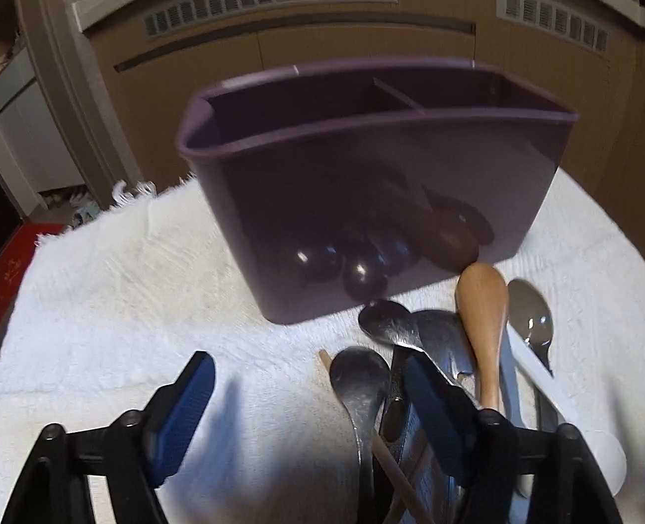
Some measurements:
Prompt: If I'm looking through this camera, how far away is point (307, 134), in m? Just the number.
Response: 0.086

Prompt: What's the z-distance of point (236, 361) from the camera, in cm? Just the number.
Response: 14.7

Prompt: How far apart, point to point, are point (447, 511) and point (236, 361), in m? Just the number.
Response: 0.126

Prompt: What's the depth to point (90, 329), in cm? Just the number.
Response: 16.3

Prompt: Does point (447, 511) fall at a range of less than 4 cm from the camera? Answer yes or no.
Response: No.

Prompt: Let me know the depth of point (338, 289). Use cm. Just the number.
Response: 15.0

